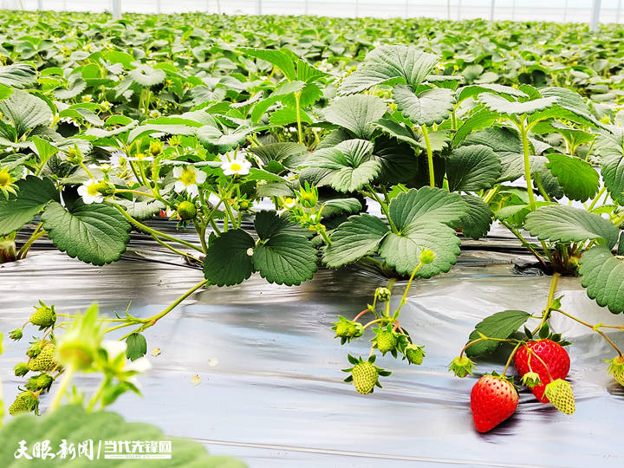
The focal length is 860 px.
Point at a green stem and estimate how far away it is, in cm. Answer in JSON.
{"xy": [154, 230], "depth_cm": 67.0}
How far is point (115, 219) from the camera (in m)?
0.622
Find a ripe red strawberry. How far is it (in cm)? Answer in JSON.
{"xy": [549, 358], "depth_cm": 53.5}
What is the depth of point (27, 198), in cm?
62.5
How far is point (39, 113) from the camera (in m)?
0.704
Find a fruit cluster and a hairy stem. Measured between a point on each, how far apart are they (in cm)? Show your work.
Fruit cluster: at (37, 361), depth ~ 52.7 cm
Hairy stem: at (429, 156), depth ~ 62.9 cm
Gap in the image plane ~ 28.9 cm
Depth gap = 62.9 - 52.7 = 10.2 cm
Total distance = sqrt(gap in the image plane**2 + depth gap**2) = sqrt(28.9**2 + 10.2**2) = 30.6 cm
